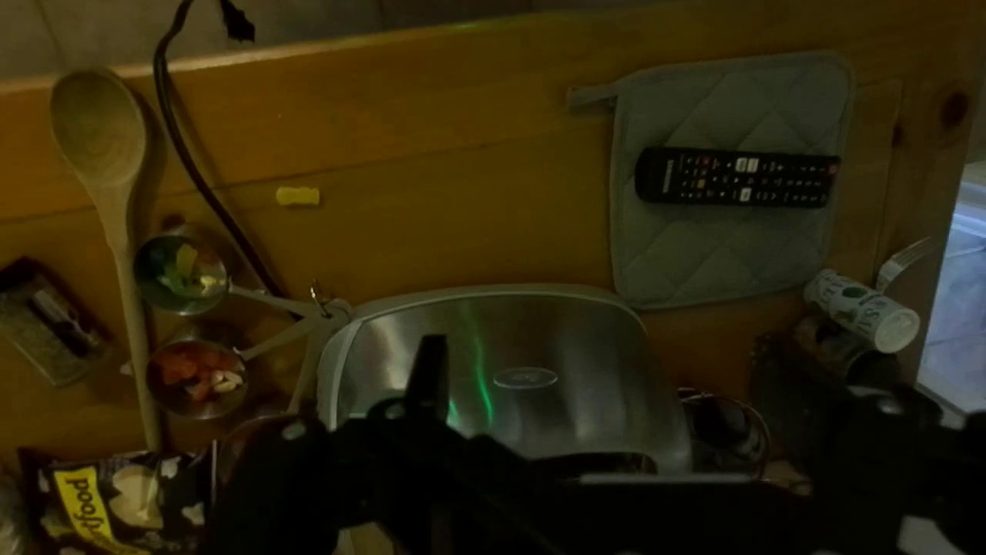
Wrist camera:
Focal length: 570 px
[INFO] the remote at x=738, y=178 physical width: 4.3 centimetres
[INFO] distance from the remote at x=738, y=178 to the grey potholder at x=692, y=267: 8.9 centimetres
